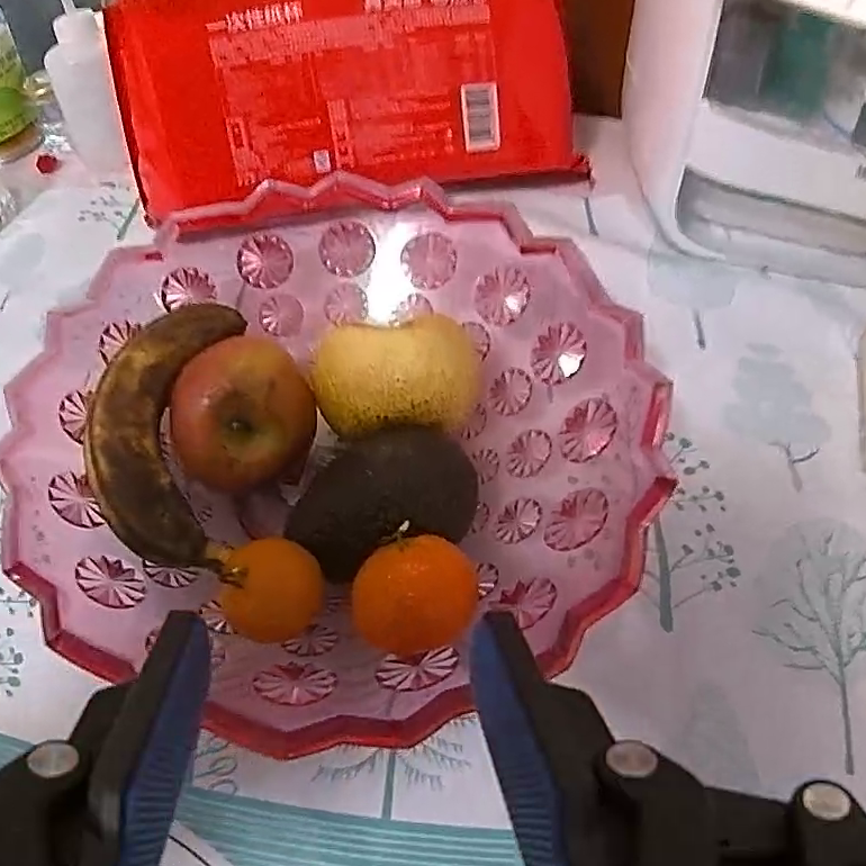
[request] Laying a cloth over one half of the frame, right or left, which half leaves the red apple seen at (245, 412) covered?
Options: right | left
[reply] left
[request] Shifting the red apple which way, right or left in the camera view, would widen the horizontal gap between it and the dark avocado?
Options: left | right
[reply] left
